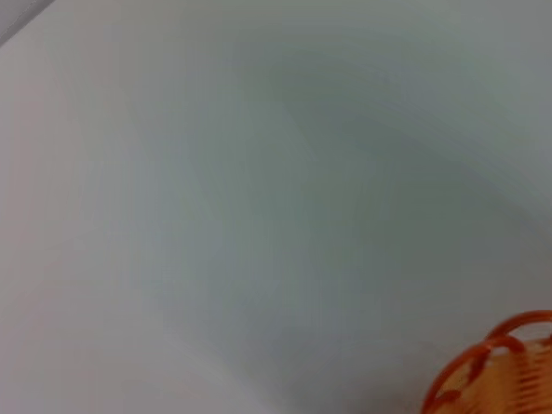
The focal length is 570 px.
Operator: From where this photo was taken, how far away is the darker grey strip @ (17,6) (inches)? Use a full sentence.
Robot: Measured from the camera, the darker grey strip @ (17,6) is 11.4 in away.
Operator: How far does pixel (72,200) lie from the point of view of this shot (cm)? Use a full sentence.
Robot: The distance between the lens and pixel (72,200) is 25.8 cm.
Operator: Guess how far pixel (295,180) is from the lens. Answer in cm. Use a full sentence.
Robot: Relative to the camera, pixel (295,180) sits at a depth of 25.5 cm.
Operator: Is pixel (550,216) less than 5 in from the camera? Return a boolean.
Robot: False
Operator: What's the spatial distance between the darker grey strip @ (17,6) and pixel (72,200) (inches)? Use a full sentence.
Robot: A straight line from the darker grey strip @ (17,6) to pixel (72,200) would be 4.3 in long.
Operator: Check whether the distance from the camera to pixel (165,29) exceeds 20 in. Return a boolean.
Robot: False
